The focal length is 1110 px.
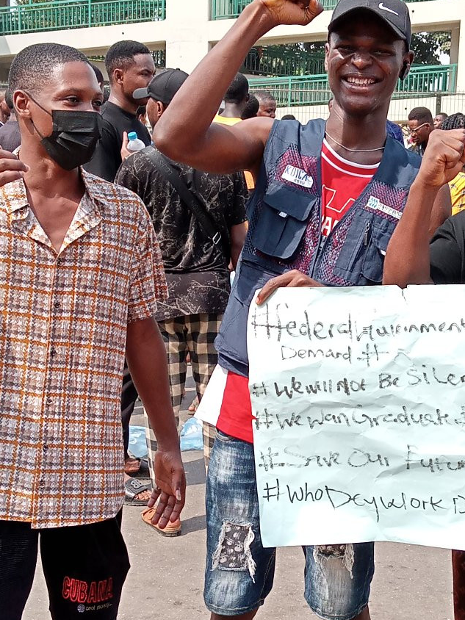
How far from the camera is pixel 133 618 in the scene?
433 cm

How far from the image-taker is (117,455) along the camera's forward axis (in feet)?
9.22

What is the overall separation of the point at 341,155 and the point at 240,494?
2.90ft

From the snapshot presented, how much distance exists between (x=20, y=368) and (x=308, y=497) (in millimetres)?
777

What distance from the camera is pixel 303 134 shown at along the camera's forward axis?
2.81 m

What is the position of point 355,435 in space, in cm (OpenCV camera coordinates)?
(29, 29, 254)

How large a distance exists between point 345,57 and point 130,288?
79cm

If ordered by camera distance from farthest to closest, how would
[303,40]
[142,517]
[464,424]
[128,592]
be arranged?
[303,40] > [142,517] > [128,592] > [464,424]

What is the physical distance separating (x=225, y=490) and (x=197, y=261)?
2715 mm

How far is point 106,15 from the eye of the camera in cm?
3506

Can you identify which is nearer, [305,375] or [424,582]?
[305,375]

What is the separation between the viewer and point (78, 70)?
2791 millimetres

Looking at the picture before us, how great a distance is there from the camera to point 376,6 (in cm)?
263

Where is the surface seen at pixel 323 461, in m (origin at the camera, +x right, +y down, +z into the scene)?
(0.21, 0.35, 2.56)

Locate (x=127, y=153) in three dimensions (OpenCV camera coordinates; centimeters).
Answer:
(-55, -82, 596)

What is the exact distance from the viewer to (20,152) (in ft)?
9.56

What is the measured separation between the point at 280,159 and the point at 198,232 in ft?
8.79

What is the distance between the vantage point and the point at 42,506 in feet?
8.86

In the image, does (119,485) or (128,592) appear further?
(128,592)

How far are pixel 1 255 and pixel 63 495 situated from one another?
60 cm

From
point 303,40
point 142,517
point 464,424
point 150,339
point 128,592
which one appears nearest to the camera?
point 464,424

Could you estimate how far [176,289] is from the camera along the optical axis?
541 cm

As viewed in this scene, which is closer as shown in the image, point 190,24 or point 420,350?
point 420,350
